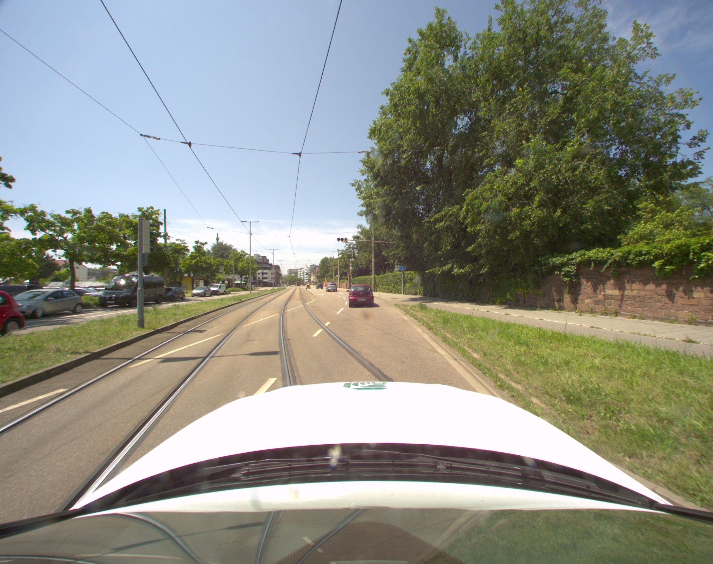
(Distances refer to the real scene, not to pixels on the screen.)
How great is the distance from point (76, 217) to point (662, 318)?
31.6 meters

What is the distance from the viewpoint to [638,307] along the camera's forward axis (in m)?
8.87

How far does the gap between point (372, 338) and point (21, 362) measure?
7.08 metres

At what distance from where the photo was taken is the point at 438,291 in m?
20.9

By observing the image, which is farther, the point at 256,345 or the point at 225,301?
the point at 225,301

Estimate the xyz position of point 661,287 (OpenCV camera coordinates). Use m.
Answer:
(9.65, 0.17, 8.27)

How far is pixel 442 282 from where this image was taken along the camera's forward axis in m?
20.3

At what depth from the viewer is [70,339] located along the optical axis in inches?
272

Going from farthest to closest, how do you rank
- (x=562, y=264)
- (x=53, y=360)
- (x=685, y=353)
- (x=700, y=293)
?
(x=562, y=264), (x=700, y=293), (x=53, y=360), (x=685, y=353)

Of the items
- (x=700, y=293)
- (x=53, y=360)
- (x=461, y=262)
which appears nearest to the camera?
(x=53, y=360)

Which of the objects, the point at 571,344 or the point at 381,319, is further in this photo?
the point at 381,319

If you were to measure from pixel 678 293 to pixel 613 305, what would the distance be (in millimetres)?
1807

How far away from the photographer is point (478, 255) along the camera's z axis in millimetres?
14884

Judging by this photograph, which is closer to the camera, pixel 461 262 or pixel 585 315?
pixel 585 315

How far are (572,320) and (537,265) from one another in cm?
369

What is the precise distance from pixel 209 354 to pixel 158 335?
3884mm

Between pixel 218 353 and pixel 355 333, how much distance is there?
3.85 m

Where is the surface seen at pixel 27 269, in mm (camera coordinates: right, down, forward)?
(-48288, -1778, 40152)

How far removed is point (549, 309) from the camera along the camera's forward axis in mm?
11962

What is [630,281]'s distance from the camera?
29.8 feet

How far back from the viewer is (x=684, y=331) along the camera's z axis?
22.3 ft

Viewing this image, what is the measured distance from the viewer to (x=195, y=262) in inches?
1754

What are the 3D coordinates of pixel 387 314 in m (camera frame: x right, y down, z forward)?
(1.52, 1.58, 13.06)
